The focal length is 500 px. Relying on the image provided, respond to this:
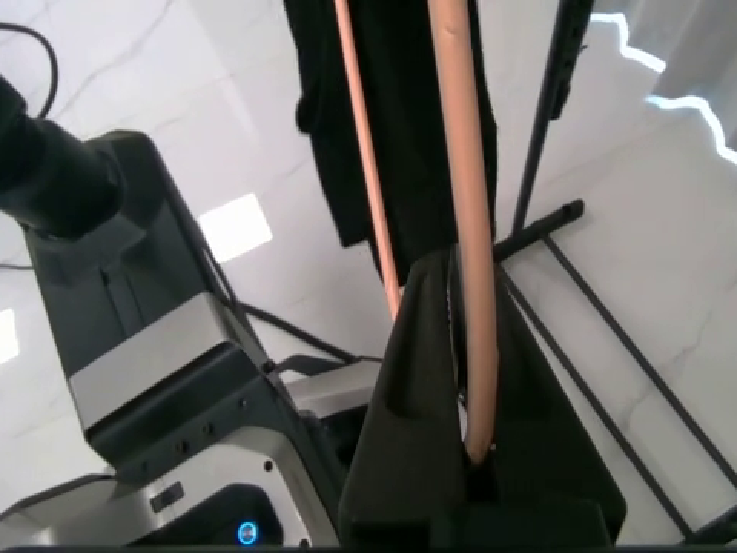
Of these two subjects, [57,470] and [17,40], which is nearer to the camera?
[57,470]

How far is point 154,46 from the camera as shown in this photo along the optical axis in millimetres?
1642

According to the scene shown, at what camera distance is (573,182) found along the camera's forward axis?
1237 millimetres

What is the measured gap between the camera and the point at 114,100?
157.3cm

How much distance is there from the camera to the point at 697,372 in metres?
1.009

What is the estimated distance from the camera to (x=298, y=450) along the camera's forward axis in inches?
15.60

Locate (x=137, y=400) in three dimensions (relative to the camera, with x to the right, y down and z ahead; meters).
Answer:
(-0.187, 0.101, 0.417)

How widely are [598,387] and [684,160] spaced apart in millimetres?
646

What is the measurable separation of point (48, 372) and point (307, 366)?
2.401ft

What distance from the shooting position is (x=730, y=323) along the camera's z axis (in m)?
1.036

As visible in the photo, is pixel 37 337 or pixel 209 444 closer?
pixel 209 444

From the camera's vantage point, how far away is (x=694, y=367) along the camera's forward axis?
1.015 meters

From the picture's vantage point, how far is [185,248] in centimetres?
45.8

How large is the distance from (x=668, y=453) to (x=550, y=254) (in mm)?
497

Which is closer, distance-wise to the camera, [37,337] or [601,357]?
[601,357]

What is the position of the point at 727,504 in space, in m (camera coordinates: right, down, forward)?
(0.698, 0.445, 0.904)

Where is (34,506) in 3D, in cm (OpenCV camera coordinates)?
(-25.5, 17.6, 39.6)

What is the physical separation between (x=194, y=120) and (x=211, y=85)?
136mm

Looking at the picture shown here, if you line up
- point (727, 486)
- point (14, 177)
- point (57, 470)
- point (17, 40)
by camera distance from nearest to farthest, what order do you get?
point (14, 177), point (727, 486), point (57, 470), point (17, 40)

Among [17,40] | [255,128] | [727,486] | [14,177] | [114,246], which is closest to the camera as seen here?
[14,177]

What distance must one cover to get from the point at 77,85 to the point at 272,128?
2.246 ft

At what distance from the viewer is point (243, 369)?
0.420 meters

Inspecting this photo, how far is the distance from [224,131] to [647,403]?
130.2 centimetres
